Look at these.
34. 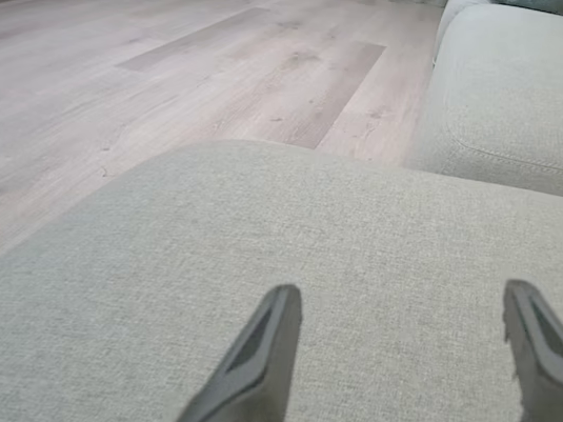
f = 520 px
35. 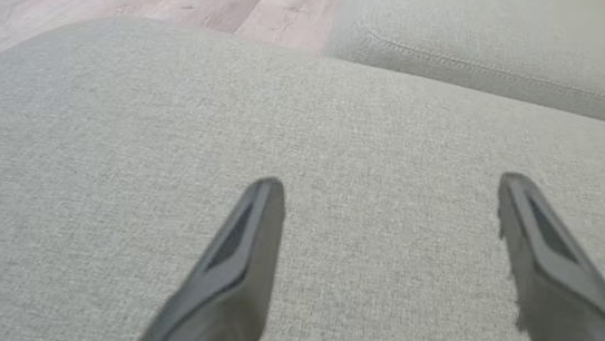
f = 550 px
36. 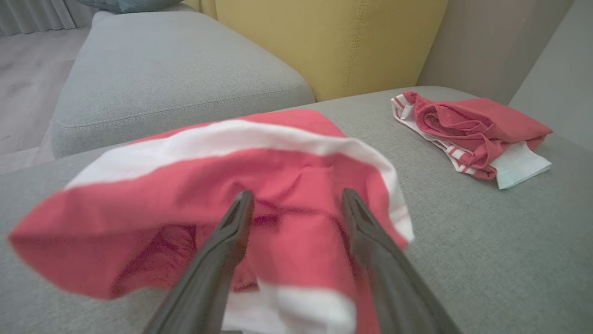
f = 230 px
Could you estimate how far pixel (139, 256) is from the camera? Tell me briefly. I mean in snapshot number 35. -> Roughly 25.8 centimetres.
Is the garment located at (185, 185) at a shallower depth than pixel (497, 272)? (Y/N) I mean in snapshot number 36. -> Y
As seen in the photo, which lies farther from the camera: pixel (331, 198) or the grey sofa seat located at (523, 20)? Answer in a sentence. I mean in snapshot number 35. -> The grey sofa seat located at (523, 20) lies farther out.
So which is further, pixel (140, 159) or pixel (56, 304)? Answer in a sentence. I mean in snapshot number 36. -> That would be pixel (56, 304).
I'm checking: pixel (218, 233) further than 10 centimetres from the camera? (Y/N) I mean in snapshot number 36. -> N
